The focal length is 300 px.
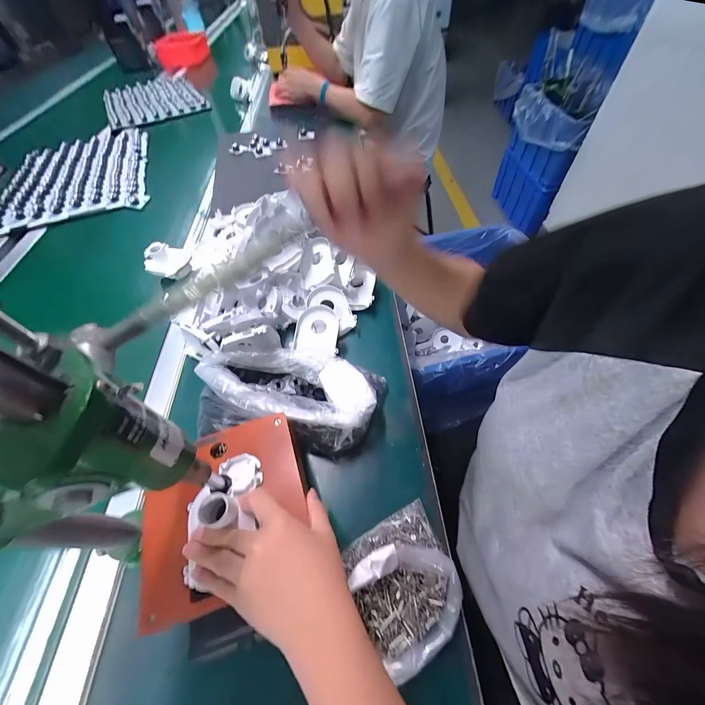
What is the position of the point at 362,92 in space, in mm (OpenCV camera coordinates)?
(28, -724, 832)

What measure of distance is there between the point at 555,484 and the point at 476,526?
0.119 m

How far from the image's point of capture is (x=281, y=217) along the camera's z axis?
0.517 m

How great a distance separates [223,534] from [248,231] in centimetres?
47.8

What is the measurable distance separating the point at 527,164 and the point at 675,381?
1.554 metres

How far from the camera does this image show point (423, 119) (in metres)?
0.891

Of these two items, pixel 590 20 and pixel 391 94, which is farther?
pixel 590 20

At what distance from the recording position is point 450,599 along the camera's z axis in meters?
0.283

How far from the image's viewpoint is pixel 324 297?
0.481m

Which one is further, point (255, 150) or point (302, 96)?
point (302, 96)

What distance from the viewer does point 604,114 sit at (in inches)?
39.26

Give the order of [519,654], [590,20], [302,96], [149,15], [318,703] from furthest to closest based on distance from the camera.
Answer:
[149,15] → [590,20] → [302,96] → [519,654] → [318,703]

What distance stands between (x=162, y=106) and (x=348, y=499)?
1.409 m

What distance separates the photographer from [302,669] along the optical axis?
0.626 feet

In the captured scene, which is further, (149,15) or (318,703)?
(149,15)

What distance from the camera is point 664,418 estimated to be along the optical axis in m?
0.176

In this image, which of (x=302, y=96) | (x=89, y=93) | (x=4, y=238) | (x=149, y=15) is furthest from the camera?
(x=149, y=15)

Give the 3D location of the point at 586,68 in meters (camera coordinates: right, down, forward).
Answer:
(0.913, -1.105, 1.164)

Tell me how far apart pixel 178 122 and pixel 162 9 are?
3.574ft

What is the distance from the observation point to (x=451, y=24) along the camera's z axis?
4.675 ft

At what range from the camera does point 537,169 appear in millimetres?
1295

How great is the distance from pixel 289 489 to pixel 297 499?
1.4 centimetres

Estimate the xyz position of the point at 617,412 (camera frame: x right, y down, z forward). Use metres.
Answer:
(0.173, 0.039, 0.196)
